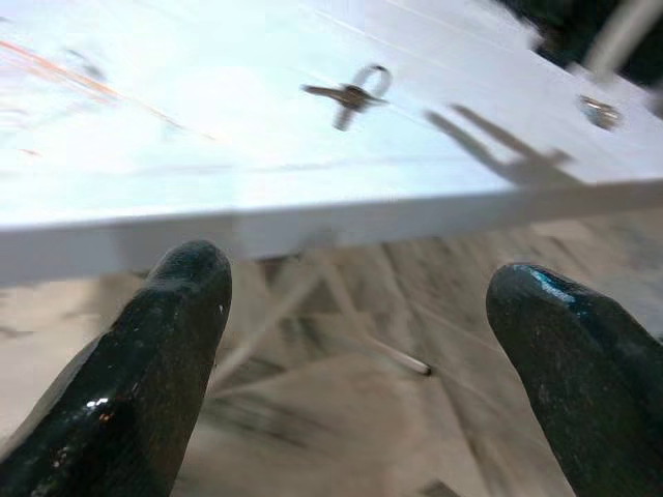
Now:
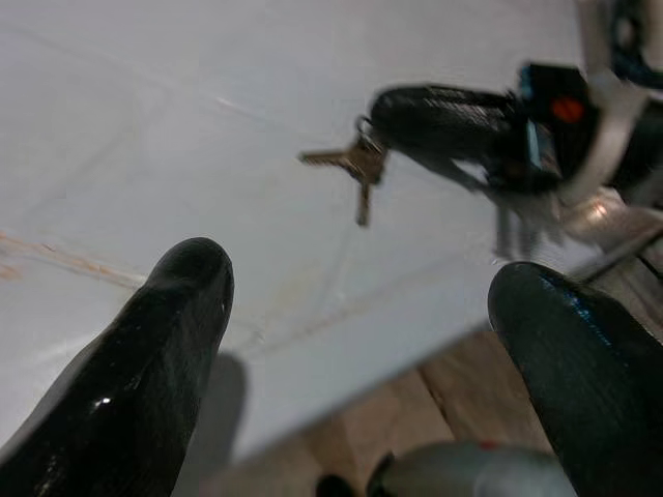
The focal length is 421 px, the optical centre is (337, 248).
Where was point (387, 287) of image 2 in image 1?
[342, 158]
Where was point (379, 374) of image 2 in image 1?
[321, 197]
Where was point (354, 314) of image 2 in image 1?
[313, 165]
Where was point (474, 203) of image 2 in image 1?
[431, 131]
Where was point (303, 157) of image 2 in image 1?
[304, 87]
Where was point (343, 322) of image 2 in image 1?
[303, 167]
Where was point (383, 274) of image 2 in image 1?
[341, 151]
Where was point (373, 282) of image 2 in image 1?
[332, 153]
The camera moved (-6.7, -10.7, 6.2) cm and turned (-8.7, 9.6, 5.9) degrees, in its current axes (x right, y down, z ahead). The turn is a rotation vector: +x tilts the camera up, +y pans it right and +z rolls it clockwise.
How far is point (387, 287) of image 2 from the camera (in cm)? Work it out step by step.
In image 1: (342, 158)
Lens distortion: small
Corrected for the turn = (342, 158) rotated by (8.7, -9.6, -5.9) degrees = (256, 90)
Shift in y = 90 − 287 = -197 px
Pixels from centre = 90 − 248 = -158 px
Depth = (focal length × move down − pixels from centre × move ahead) ÷ shift = (421 × (-10.7) − (-158) × 6.2) ÷ (-197) = (-4504.7 − (-979.6)) ÷ (-197) = -3525.1 ÷ (-197) = 17.9 cm
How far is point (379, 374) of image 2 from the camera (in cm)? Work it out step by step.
In image 1: (321, 197)
Lens distortion: small
Corrected for the turn = (321, 197) rotated by (8.7, -9.6, -5.9) degrees = (239, 134)
Shift in y = 134 − 374 = -240 px
Pixels from centre = 134 − 248 = -114 px
Depth = (focal length × move down − pixels from centre × move ahead) ÷ shift = (421 × (-10.7) − (-114) × 6.2) ÷ (-240) = (-4504.7 − (-706.8)) ÷ (-240) = -3797.9 ÷ (-240) = 15.8 cm
